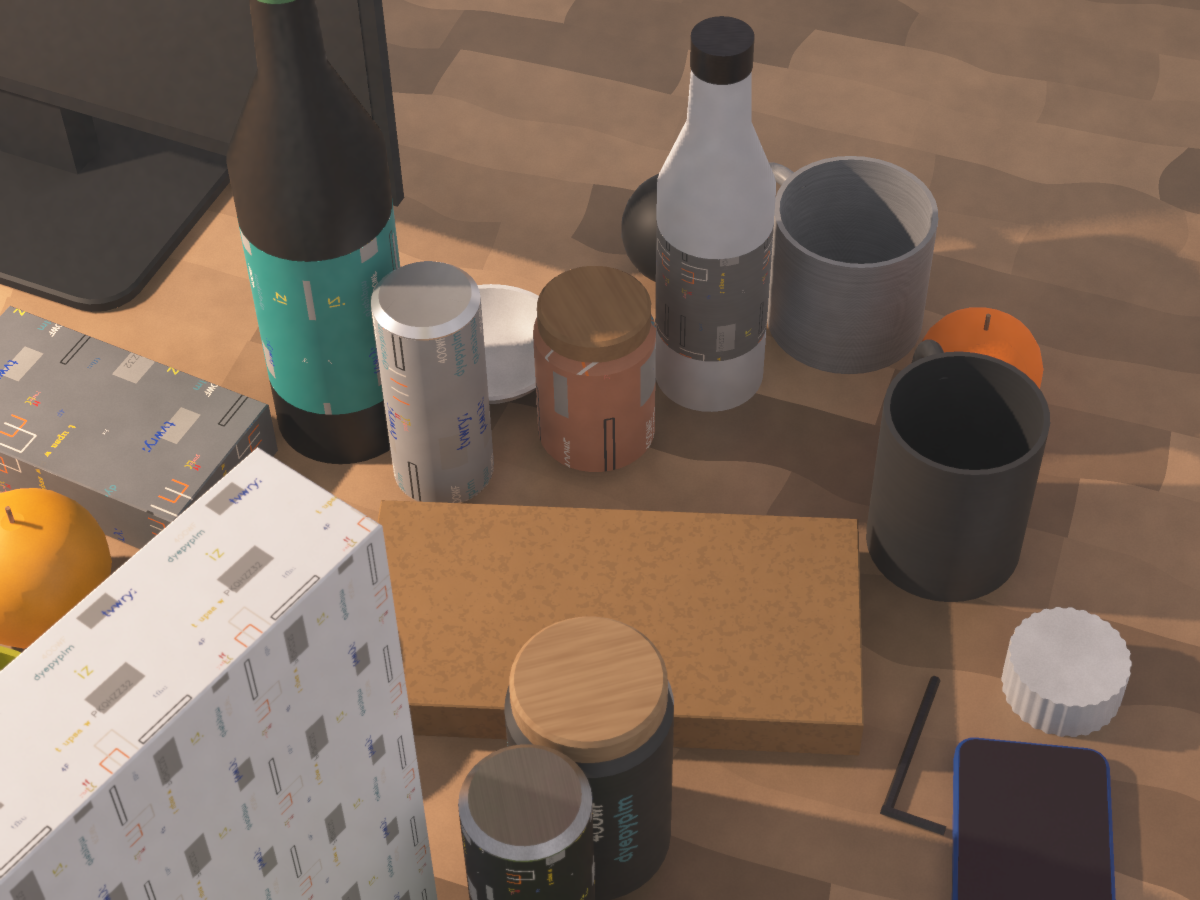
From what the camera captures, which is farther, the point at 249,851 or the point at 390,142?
the point at 390,142

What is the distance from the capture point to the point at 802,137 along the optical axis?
1.27m

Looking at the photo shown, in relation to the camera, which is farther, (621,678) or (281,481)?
(621,678)

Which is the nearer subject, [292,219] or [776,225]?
[292,219]

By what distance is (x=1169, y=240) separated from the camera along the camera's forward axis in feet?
3.96

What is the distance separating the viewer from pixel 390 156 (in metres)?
1.10

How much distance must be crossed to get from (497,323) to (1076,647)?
1.222ft

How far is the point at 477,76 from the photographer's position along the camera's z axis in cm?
131.3

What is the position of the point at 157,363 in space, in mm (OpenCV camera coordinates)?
(-236, -46, 1101)

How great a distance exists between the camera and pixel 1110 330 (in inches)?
45.72

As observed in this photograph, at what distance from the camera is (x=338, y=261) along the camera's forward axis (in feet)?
3.26

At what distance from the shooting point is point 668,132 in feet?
4.19

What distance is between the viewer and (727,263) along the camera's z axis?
1041mm

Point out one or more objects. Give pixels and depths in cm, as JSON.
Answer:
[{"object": "box", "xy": [116, 427], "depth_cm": 107.2}, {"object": "cap", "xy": [1066, 671], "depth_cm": 98.0}]

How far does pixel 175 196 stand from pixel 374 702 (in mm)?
569

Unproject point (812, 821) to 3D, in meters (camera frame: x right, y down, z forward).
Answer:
(0.099, 0.172, 0.959)

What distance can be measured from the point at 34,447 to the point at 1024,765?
52.0cm

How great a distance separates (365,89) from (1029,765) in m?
0.48
